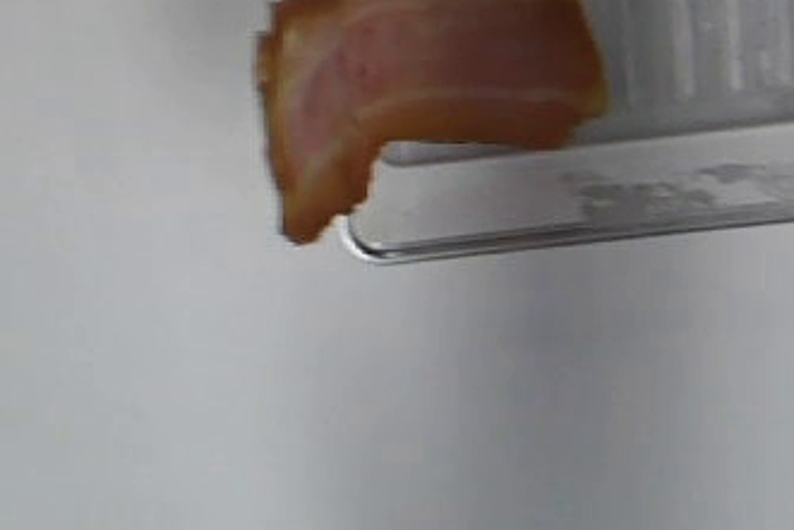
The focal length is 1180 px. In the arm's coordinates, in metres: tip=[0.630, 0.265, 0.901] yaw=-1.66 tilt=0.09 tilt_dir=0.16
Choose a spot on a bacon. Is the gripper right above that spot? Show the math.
Bacon: at (464, 44)
Spot straight below the gripper: (380, 117)
Offset right in the picture: about 0.019 m
Offset up in the picture: about 0.015 m
Picture right, in the arm's axes = (cos(yaw), sin(yaw)) = (cos(-1.66), sin(-1.66)) = (-0.089, -0.996)
Picture up, in the arm's axes = (-sin(yaw), cos(yaw)) = (0.996, -0.089)
Move = offset right * picture right + offset up * picture up = 0.019 * (-0.089, -0.996) + 0.015 * (0.996, -0.089) = (0.013, -0.020) m
Target = tip + move = (0.630, 0.265) + (0.013, -0.020) = (0.643, 0.245) m
Length of the move = sqrt(0.013^2 + (-0.020)^2) = 0.024 m
Lined up (within 0.02 m)? 0.024 >= 0.02, so no
